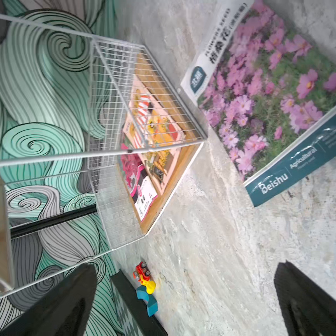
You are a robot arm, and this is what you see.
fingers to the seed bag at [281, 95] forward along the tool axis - 9.8 cm.
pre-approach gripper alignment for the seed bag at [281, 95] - 7.9 cm right, then 6.7 cm up.
